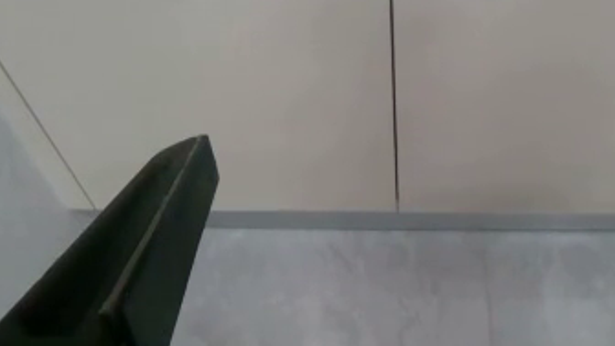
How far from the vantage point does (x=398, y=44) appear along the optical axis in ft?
1.79

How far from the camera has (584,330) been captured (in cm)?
70.3

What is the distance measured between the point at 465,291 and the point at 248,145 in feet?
1.11

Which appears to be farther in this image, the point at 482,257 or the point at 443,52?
the point at 482,257

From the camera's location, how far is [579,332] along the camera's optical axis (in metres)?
0.70

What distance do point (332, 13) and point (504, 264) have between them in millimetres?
437

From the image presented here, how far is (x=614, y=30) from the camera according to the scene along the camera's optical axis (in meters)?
0.51

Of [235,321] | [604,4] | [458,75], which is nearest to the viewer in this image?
[604,4]

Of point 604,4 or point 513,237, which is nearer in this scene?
point 604,4

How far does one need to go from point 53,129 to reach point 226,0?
267 mm

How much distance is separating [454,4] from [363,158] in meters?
0.22

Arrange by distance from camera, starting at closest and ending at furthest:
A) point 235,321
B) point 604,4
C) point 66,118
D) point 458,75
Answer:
point 604,4 → point 458,75 → point 66,118 → point 235,321

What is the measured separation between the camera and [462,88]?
0.58 meters

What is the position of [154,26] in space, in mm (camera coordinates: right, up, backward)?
(-135, 132, -561)

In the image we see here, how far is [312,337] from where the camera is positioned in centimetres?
73.8

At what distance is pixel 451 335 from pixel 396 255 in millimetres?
135

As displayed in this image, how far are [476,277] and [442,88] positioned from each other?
0.31 meters

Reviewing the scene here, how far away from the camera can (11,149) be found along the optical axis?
68.9 centimetres

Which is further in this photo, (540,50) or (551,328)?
(551,328)

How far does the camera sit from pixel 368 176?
2.272 ft

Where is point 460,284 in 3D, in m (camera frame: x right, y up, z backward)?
(0.201, -0.147, -0.765)

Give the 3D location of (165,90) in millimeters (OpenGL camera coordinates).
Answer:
(-139, 83, -621)

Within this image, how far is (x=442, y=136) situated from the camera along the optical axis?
0.63m
